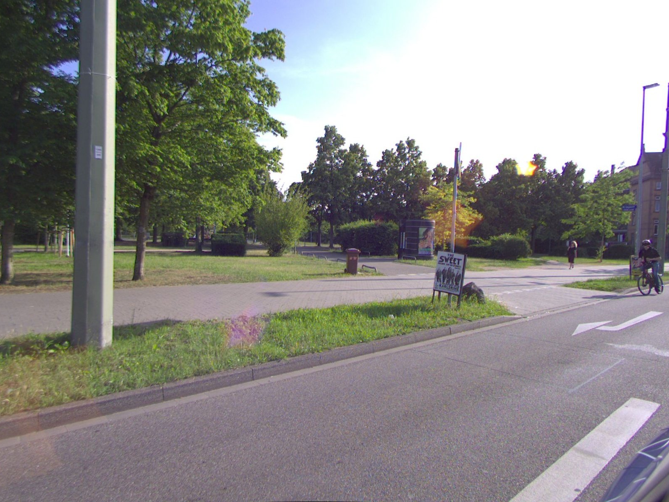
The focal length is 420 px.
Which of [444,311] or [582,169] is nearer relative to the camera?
[444,311]

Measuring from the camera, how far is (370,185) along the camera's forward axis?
163ft

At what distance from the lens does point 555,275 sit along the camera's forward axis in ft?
62.8

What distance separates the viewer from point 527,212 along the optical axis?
57150 millimetres

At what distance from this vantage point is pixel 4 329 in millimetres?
5328

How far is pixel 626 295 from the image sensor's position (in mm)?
13647

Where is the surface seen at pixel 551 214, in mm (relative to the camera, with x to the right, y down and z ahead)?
(27280, -4387, 53477)

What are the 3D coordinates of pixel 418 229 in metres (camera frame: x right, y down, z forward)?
(5.53, -1.35, 27.58)

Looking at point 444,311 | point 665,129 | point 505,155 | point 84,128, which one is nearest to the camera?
point 84,128

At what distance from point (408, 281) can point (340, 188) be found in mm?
38411

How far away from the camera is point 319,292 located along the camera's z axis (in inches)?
396

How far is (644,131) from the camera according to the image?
19569 mm

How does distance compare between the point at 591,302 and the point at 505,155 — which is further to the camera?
the point at 505,155

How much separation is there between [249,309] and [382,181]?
51.9 m

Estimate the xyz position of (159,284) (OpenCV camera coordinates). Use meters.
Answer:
(-4.34, 0.79, 10.14)

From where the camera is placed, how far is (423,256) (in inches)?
1082

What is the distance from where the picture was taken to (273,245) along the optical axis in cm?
2909

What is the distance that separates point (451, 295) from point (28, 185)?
9.52 metres

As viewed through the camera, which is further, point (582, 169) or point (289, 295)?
point (582, 169)

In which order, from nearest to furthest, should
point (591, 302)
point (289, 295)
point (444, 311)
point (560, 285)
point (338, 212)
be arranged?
point (444, 311), point (289, 295), point (591, 302), point (560, 285), point (338, 212)

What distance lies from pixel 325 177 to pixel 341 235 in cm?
1050

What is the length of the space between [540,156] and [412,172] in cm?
2075

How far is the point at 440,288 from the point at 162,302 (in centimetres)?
583
